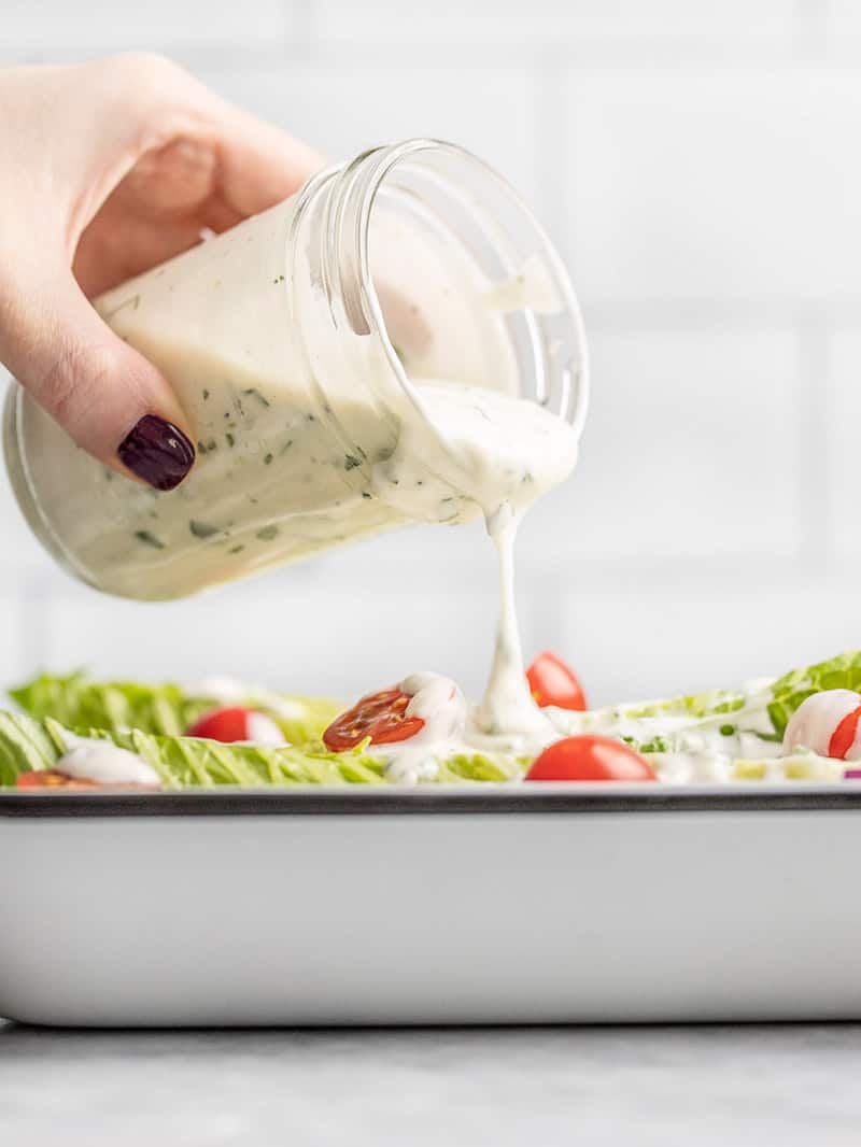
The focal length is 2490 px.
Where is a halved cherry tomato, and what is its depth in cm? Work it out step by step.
Location: (590, 762)
Endpoints: (533, 762), (648, 762)
Apparent size = 648 - 533 = 115 px
Real size ~ 2.3 cm
Depth = focal length * real size / apparent size = 2490 * 2.3 / 115 = 49.8 cm
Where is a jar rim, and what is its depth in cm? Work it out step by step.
Location: (527, 241)
Endpoints: (327, 168), (587, 371)
Apparent size = sqrt((587 - 327)**2 + (371 - 168)**2) = 330 px
Real size ~ 7.8 cm
Depth = focal length * real size / apparent size = 2490 * 7.8 / 330 = 58.9 cm
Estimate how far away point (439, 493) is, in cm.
55.7
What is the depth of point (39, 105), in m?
0.624
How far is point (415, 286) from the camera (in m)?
0.626
